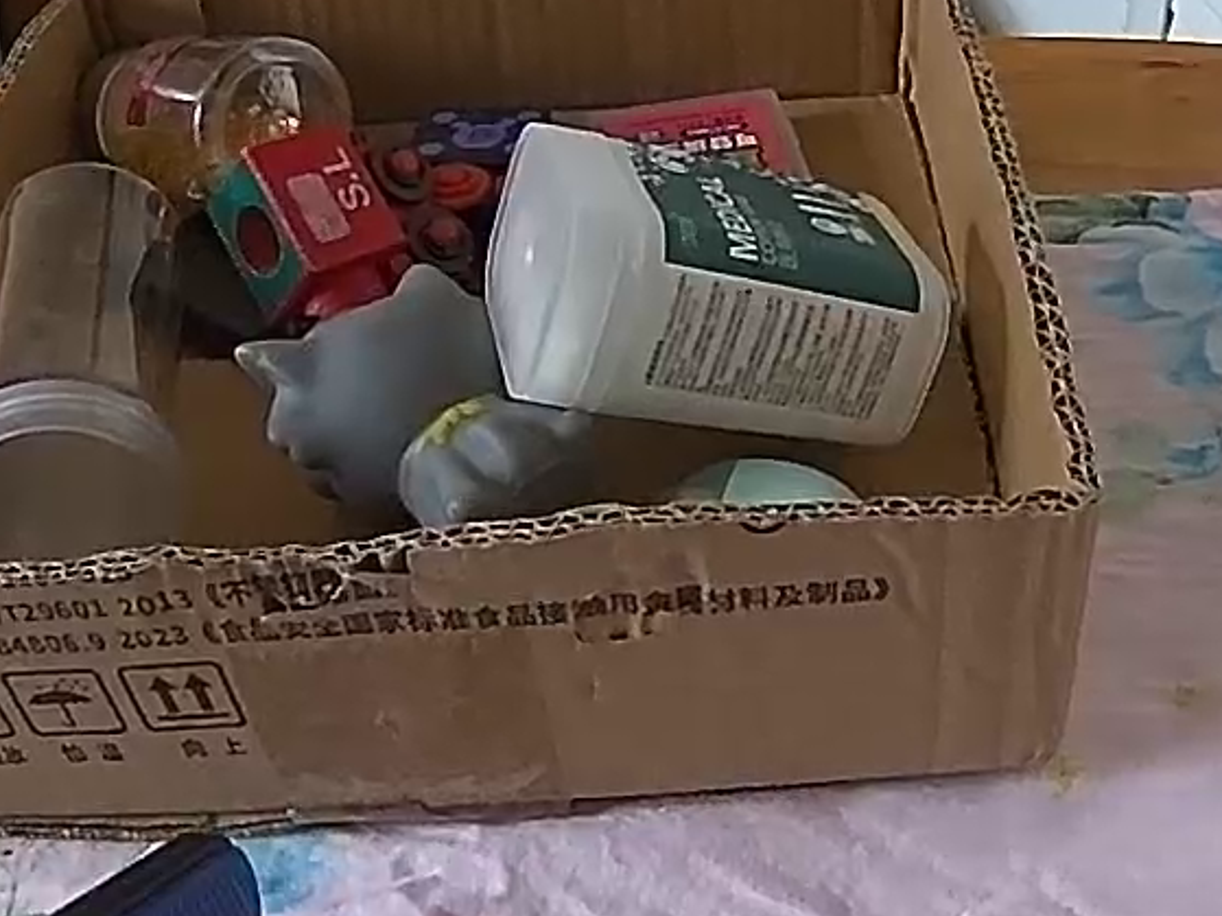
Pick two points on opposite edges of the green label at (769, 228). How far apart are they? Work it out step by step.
Physical size ≈ 5.2 cm
Opposite edges: (656, 205), (907, 256)
Size in the image = √((907 − 656)² + (256 − 205)²) = 256 px
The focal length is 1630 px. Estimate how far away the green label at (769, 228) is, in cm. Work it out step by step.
Distance from the camera = focal length × physical size ÷ size in the image = 1630 × 5.2 ÷ 256 = 33.1 cm
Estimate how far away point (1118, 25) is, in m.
1.03
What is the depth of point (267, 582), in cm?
26.2
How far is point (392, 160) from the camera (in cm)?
39.7
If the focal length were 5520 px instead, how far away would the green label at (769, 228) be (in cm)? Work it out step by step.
Distance from the camera = focal length × physical size ÷ size in the image = 5520 × 5.2 ÷ 256 = 112.1 cm
